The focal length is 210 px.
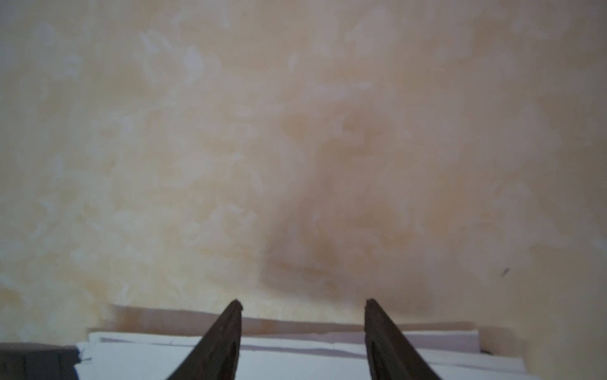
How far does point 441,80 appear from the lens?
10.3cm

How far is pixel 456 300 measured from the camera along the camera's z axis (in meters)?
0.104

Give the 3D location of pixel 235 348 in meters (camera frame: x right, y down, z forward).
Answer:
(-0.026, 0.058, 0.084)

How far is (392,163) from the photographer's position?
0.345ft

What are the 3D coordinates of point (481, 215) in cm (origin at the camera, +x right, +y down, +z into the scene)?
(8.6, 1.1, 10.2)

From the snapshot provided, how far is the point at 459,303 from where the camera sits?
0.340 feet

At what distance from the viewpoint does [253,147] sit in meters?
0.111

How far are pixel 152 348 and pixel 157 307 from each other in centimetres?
2.1

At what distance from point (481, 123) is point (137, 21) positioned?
0.185m

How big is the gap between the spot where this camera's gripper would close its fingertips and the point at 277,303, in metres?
0.021

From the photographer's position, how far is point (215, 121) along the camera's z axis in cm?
11.3

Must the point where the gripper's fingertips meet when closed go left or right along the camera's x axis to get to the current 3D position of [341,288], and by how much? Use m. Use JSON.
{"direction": "right", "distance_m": 0.021}

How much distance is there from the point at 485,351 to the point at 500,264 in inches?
1.59

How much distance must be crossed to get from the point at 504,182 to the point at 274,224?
113 mm

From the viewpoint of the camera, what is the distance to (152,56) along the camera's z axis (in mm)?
115

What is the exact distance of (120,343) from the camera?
0.119m

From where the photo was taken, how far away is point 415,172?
104mm

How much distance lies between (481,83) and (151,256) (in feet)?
0.615

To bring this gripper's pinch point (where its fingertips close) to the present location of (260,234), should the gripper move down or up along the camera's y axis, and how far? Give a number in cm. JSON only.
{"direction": "up", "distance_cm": 2.9}

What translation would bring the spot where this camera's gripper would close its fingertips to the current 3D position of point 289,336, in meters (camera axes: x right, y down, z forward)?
(-0.005, 0.021, 0.017)

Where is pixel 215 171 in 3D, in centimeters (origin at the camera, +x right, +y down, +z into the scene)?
(-4.6, -1.0, 11.3)
